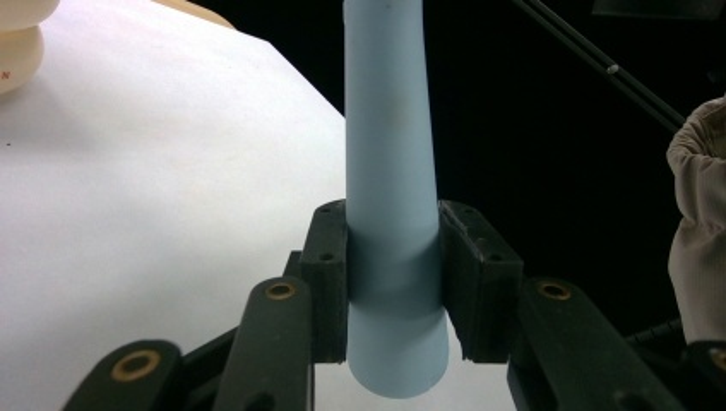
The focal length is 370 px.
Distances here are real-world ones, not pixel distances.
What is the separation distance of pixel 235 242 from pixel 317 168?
14.4 cm

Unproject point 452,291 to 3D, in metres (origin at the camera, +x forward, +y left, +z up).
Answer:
(0.089, -0.022, -0.021)

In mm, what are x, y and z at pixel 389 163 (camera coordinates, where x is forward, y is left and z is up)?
(89, -6, 10)

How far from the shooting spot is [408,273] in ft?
0.296

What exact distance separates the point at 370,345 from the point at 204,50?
0.365 metres

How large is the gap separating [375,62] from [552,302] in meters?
0.064

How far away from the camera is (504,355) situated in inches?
3.12

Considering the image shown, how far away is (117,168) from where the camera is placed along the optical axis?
0.186 metres

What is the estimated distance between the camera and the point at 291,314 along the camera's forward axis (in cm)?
6.3

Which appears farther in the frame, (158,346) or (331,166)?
(331,166)

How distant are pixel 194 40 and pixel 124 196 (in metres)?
0.251

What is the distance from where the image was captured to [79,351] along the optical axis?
12.1 centimetres

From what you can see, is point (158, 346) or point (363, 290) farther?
point (363, 290)

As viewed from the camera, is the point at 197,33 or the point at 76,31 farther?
the point at 197,33

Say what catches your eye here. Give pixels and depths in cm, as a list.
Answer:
- blue brush (389,172): 8.9 cm

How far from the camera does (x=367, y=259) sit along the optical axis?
9.1 cm

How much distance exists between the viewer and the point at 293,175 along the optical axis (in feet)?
0.980

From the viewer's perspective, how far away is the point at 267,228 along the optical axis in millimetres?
230
